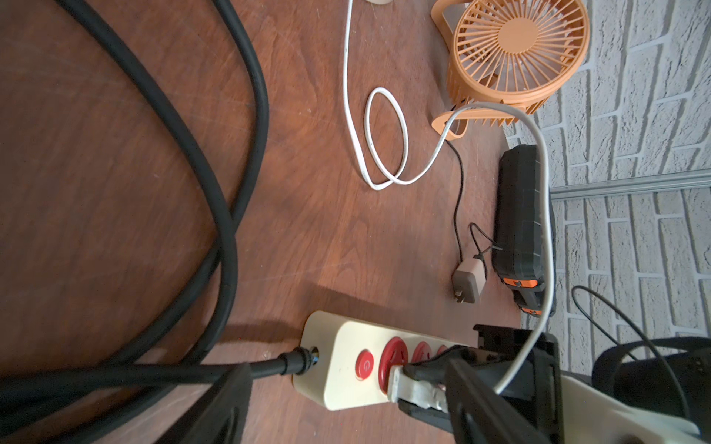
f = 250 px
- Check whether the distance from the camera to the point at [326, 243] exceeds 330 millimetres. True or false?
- false
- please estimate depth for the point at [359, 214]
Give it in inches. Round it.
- about 8 inches
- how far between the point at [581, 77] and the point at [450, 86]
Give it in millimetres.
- about 409 millimetres
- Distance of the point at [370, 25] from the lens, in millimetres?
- about 208 millimetres
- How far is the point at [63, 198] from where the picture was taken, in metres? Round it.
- about 0.08 metres
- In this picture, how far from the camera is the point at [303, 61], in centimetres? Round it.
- about 16 centimetres
